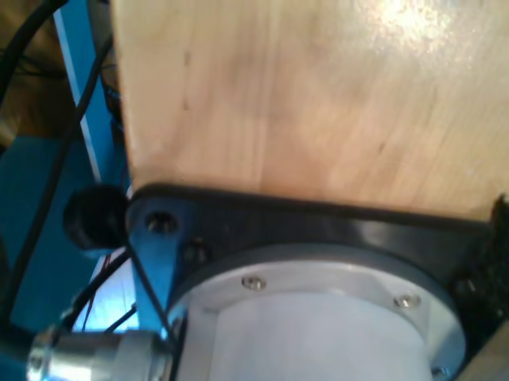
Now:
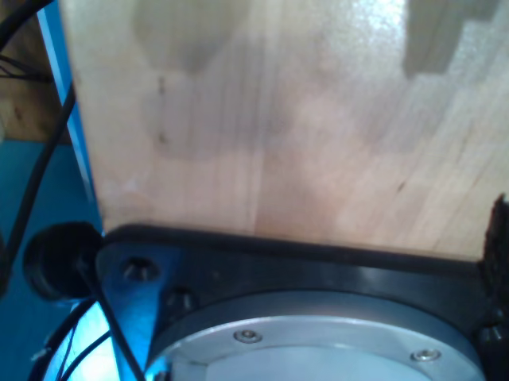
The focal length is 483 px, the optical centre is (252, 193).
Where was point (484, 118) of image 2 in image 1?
[446, 86]
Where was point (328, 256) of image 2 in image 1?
[322, 211]
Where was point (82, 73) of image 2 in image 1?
[122, 49]
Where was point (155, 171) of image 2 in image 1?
[178, 134]
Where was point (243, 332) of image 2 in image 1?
[250, 279]
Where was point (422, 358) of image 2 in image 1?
[404, 303]
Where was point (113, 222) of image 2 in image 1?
[141, 181]
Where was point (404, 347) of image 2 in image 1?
[389, 292]
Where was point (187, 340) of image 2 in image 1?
[202, 286]
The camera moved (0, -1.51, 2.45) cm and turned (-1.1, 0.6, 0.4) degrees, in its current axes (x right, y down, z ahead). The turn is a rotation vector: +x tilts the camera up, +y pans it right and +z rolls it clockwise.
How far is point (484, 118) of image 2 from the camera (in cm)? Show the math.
Match in image 1: (446, 86)
Lens distortion: small
Corrected for the turn = (446, 86) rotated by (1.1, -0.6, -0.4) degrees = (440, 75)
Shift in x = 440 - 484 = -44 px
Pixels from centre = 440 - 252 = 188 px
Depth = (focal length * move right - pixels from centre * move ahead) / shift = (483 * 0 - 188 * 2.45) / (-44) = (0 - 460.6) / (-44) = -460.6 / (-44) = 10.5 cm
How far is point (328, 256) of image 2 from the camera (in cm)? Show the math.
Match in image 1: (322, 211)
Lens distortion: small
Corrected for the turn = (322, 211) rotated by (1.1, -0.6, -0.4) degrees = (317, 201)
Shift in y = 201 - 256 = -55 px
Pixels from centre = 201 - 193 = 8 px
Depth = (focal length * move down - pixels from centre * move ahead) / shift = (483 * (-1.51) - 8 * 2.45) / (-55) = (-729.33 - 19.6) / (-55) = -748.93 / (-55) = 13.6 cm
